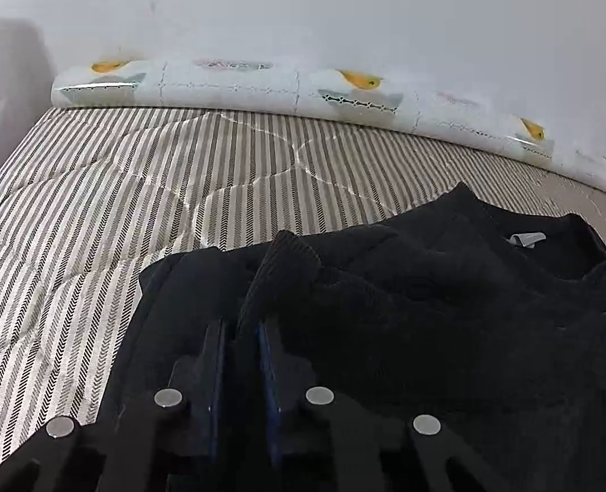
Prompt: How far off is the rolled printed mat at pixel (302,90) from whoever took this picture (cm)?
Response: 30.1

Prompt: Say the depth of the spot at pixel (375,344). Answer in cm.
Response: 14.1

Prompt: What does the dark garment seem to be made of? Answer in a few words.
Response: Soft fabric, perhaps cotton

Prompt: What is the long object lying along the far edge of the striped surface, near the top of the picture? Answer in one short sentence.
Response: It is a rolled-up white sheet or mat with a printed pattern.

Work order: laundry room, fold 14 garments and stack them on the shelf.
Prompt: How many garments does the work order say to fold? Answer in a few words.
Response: 14 garments

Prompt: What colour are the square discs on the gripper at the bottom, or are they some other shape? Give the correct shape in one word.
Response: Round

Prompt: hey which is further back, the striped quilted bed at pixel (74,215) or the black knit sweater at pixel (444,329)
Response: striped quilted bed

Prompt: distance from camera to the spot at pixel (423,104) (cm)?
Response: 32.5

